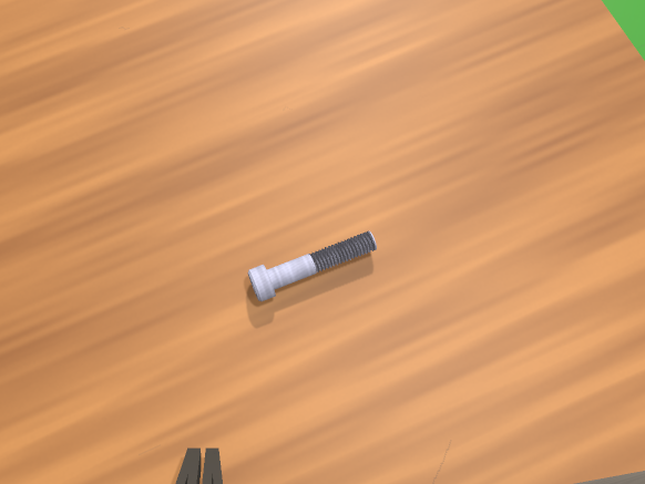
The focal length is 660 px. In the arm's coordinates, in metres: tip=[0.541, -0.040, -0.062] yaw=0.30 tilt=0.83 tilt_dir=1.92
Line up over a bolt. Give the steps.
Bolt: pixel (308, 265)
Where the gripper would land if lowered vertically: (209, 457)
Gap right in the picture ≈ 0.021 m
Gap up in the picture ≈ 0.042 m
Picture right, in the arm's axes = (cos(yaw), sin(yaw)) = (cos(0.30), sin(0.30)) = (0.955, 0.296)
Picture up, in the arm's axes = (-sin(yaw), cos(yaw)) = (-0.296, 0.955)
Move = gap right * picture right + gap up * picture up = 0.021 * (0.955, 0.296) + 0.042 * (-0.296, 0.955) = (0.008, 0.046) m
New position = tip + move = (0.541, -0.040) + (0.008, 0.046) = (0.549, 0.006) m
Length of the move = sqrt(0.008^2 + 0.046^2) = 0.047 m
Lined up before the move (within 0.02 m)? 0.047 >= 0.02, so no
